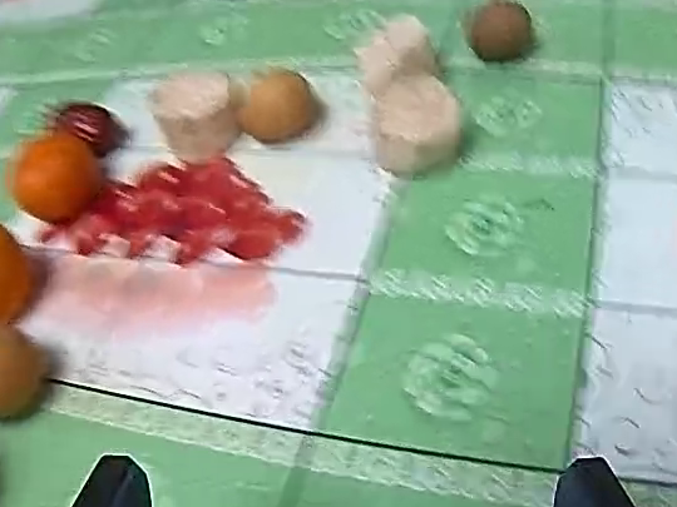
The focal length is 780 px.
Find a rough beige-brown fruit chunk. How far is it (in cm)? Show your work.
Position in the image: (194, 102)
Edge pixels: (157, 122), (235, 109)
Apparent size = √((235 − 157)² + (122 − 109)²) = 79 px
Physical size ≈ 2.6 cm
Distance from the camera = focal length × physical size / apparent size = 780 × 2.6 / 79 = 25.7 cm
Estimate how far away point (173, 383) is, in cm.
19.5
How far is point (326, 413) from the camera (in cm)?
17.9
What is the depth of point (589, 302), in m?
0.18
